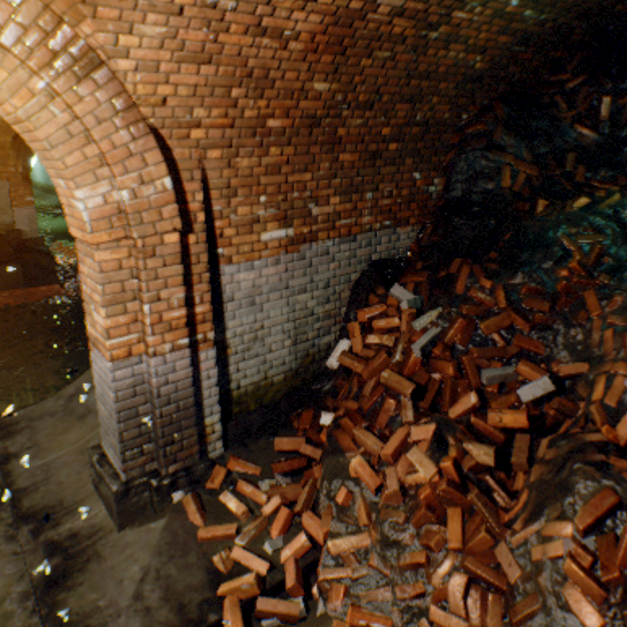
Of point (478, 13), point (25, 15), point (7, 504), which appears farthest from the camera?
point (7, 504)

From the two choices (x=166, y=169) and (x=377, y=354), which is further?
(x=377, y=354)

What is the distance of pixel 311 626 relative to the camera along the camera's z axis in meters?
4.09

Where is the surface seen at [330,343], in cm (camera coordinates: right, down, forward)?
(21, 31, 604)

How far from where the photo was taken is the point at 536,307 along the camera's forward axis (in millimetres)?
4632

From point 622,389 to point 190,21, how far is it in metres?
4.14

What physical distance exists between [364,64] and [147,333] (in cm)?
313

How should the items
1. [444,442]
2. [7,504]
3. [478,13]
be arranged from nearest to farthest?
1. [444,442]
2. [478,13]
3. [7,504]

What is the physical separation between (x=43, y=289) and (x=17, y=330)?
1325mm

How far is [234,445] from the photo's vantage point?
17.8ft

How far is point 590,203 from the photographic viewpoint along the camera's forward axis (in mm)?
5003

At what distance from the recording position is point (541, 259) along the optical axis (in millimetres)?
4783

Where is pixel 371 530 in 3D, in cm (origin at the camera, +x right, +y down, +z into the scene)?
(47, 168, 438)

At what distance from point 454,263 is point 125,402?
10.7 ft

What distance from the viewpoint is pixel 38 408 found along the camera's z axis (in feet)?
23.2

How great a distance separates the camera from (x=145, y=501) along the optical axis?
193 inches

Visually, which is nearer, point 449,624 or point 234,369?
point 449,624

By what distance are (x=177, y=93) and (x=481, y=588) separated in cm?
414

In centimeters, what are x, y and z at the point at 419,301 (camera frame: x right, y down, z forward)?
(108, -15, 521)

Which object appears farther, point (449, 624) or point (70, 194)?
point (70, 194)

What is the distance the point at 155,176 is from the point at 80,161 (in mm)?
537

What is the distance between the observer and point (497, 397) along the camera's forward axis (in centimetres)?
468

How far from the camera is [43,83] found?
3600 mm
